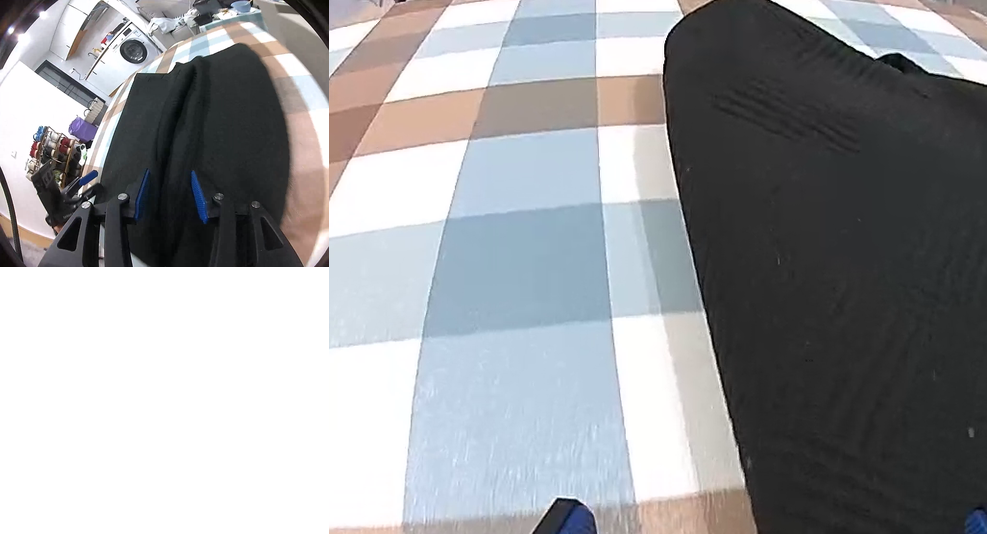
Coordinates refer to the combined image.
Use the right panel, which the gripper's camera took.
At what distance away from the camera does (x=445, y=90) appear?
1.186ft

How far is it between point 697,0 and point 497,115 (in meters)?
0.276

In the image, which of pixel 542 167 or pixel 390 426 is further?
pixel 542 167

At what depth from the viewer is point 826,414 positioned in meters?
0.159

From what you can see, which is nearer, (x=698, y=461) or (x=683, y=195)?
(x=698, y=461)

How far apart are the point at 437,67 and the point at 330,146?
0.370ft

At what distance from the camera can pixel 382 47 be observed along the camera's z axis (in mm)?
442

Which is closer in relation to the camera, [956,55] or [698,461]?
[698,461]

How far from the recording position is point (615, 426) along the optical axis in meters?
0.176

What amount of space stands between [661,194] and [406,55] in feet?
0.946

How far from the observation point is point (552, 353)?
0.647ft

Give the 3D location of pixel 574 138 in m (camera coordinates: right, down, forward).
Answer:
(-0.045, -0.067, 0.306)

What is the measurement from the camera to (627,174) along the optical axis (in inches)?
11.04

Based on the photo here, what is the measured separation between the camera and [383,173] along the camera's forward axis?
287mm

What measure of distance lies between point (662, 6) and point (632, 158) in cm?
27.2

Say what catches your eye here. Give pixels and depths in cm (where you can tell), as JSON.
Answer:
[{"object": "checked tablecloth", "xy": [409, 287], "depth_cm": 22.2}, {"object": "black ribbed garment", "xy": [946, 287]}]

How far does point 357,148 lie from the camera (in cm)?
30.9

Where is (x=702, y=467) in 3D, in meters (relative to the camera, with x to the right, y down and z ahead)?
(0.012, 0.058, 0.165)
